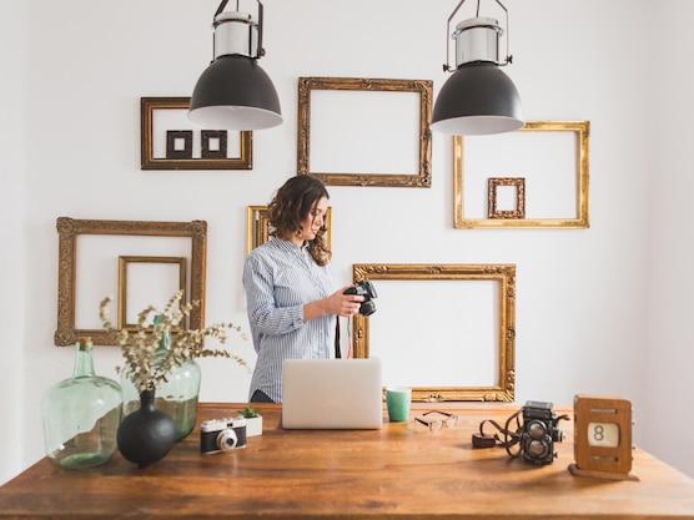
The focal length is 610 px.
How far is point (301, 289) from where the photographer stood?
8.07 ft

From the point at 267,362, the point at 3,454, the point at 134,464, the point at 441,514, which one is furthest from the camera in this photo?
the point at 3,454

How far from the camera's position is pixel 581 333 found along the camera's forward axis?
3.33 metres

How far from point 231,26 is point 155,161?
1.34 meters

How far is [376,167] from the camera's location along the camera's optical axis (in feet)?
10.7

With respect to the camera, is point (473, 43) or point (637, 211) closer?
point (473, 43)

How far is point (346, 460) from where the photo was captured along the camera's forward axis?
60.9 inches

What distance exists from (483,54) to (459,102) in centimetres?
20

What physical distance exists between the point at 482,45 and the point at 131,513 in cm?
171

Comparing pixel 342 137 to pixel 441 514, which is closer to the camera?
pixel 441 514

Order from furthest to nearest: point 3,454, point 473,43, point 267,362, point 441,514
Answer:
1. point 3,454
2. point 267,362
3. point 473,43
4. point 441,514

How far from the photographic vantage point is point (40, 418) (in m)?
3.17

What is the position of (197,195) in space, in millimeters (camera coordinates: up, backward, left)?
(344, -3212, 790)

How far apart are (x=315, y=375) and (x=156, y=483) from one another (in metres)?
0.56

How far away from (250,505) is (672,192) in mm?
2803

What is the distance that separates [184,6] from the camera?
3210mm

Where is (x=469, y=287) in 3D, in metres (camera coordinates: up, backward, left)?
(-0.15, -3.29, -0.66)

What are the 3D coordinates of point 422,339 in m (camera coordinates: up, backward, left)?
(-0.43, -3.28, -0.41)

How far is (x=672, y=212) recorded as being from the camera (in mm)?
3151

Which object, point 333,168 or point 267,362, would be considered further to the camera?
point 333,168

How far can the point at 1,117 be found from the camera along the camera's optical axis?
9.66ft

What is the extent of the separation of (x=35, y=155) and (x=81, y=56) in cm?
57

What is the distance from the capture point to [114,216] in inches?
126
